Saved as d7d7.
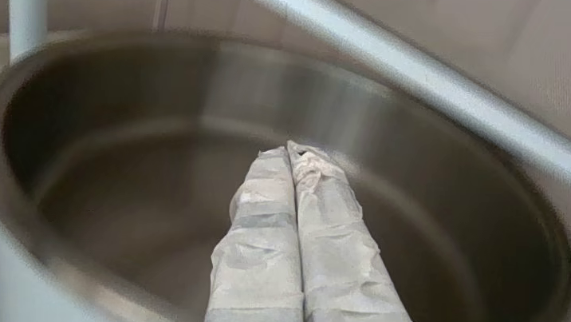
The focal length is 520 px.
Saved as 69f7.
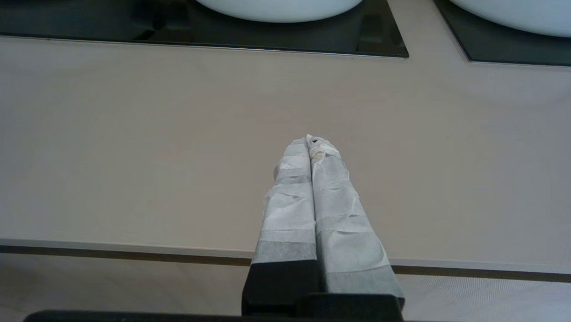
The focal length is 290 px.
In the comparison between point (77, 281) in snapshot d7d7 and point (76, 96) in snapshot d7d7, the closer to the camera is point (77, 281) in snapshot d7d7.
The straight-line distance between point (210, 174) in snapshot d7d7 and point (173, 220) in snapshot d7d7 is 5.8 cm.
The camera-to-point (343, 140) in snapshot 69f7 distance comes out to 28.3 cm.
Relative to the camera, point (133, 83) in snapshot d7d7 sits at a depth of 39.2 cm.
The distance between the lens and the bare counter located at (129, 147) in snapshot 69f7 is 27.0 cm.
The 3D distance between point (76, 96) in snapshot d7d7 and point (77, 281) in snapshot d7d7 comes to 21.0 cm.
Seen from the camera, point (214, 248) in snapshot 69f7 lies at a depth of 21.5 cm.
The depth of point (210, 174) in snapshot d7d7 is 41.2 cm.
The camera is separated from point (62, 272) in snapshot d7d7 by 17.0 cm.
